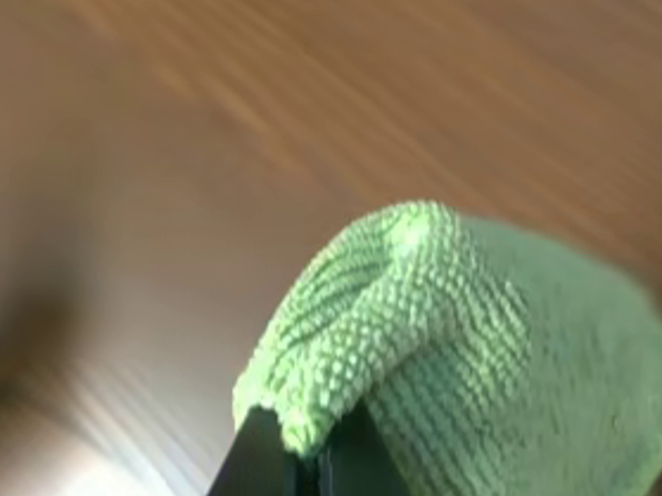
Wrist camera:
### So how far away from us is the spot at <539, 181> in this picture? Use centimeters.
It's 41.4 centimeters away.

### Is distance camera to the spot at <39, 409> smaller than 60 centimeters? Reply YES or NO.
YES.

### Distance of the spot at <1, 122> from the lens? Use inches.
Depth: 19.1 inches.

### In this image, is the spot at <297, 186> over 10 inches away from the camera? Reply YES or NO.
YES.

